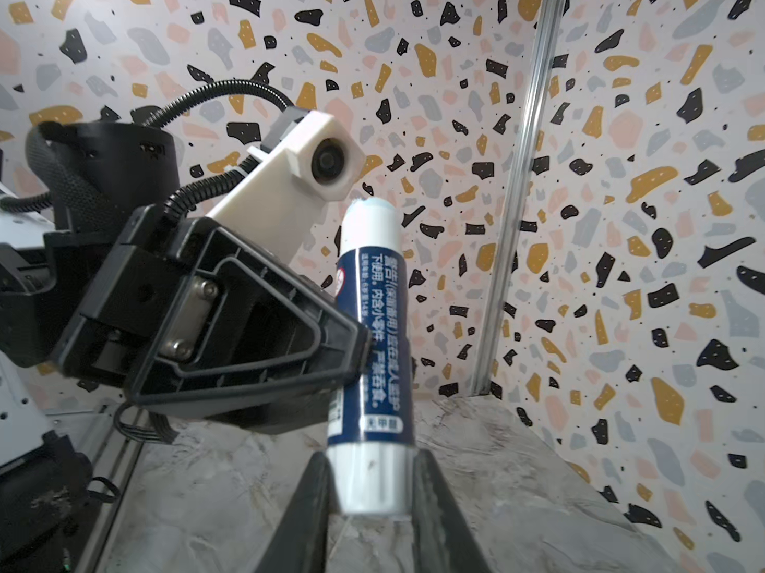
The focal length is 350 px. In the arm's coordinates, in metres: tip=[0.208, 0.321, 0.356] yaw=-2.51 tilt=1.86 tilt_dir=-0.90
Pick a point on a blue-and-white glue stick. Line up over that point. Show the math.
Blue-and-white glue stick: at (370, 422)
Where the gripper would land: (367, 468)
Gap right in the image ≈ -0.001 m
Gap up in the image ≈ -0.001 m
Image right, in the arm's axes = (cos(yaw), sin(yaw)) = (cos(-2.51), sin(-2.51)) = (-0.807, -0.590)
Image up, in the arm's axes = (-sin(yaw), cos(yaw)) = (0.590, -0.807)
Move = gap right · image right + gap up · image up = -0.001 · (-0.807, -0.590) + (-0.001) · (0.590, -0.807) = (0.000, 0.001) m
New position = tip + move = (0.208, 0.321) + (0.000, 0.001) = (0.208, 0.322) m
Length of the move = √(0.000² + 0.001²) = 0.001 m
Lined up before moving (within 0.02 m)? 0.001 < 0.02, so yes
